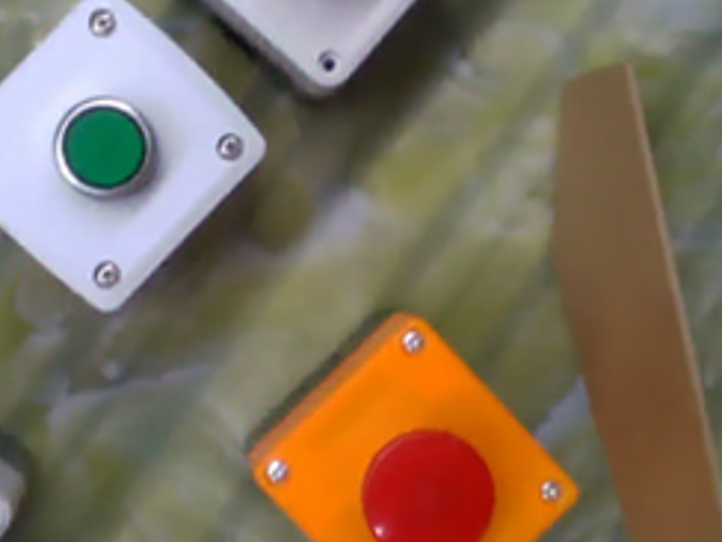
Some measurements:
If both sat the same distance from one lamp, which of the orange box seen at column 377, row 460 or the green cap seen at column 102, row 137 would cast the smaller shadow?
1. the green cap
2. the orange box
1

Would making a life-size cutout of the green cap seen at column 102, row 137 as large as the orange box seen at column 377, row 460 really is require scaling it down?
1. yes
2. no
2

